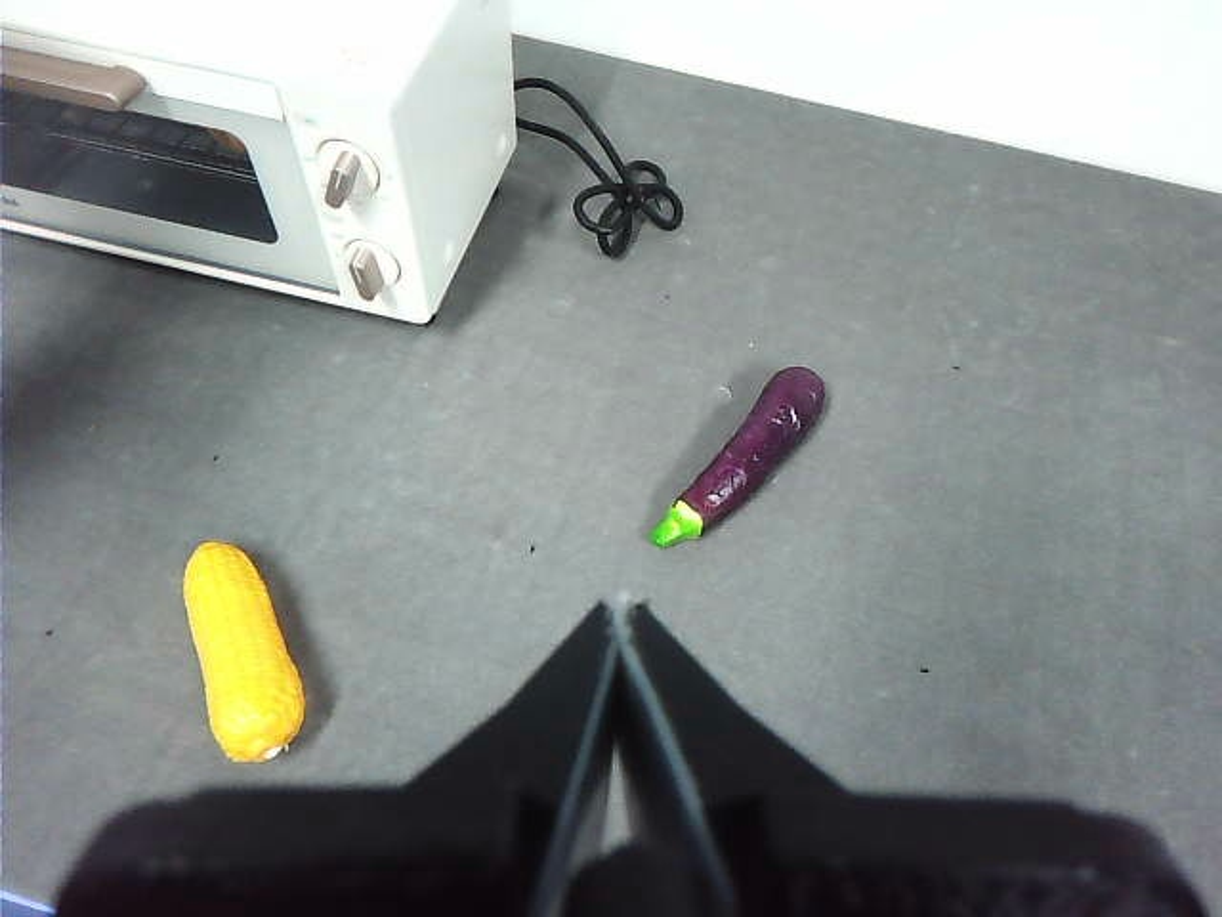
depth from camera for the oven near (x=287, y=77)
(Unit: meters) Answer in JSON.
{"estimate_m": 0.456}
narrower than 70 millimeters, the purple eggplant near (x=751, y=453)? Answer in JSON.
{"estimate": true}
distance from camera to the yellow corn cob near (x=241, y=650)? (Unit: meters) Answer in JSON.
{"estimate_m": 0.454}
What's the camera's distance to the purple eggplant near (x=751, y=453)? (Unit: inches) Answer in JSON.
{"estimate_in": 21.6}
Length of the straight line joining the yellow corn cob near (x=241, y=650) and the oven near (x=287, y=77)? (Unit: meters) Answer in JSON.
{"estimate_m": 0.303}
